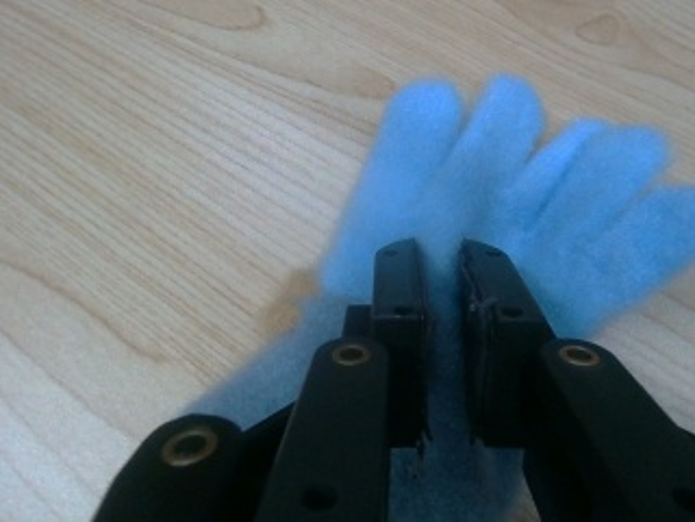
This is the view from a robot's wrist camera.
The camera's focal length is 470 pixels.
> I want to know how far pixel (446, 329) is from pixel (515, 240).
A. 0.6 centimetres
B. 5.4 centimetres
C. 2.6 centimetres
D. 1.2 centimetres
C
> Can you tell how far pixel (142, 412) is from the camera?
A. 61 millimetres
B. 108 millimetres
B
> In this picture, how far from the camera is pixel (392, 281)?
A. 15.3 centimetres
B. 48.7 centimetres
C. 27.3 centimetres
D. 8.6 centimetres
D
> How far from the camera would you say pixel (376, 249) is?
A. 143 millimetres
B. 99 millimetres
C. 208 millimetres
B
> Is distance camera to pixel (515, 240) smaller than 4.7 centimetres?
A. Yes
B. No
B
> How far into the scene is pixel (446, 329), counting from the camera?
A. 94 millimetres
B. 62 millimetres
A
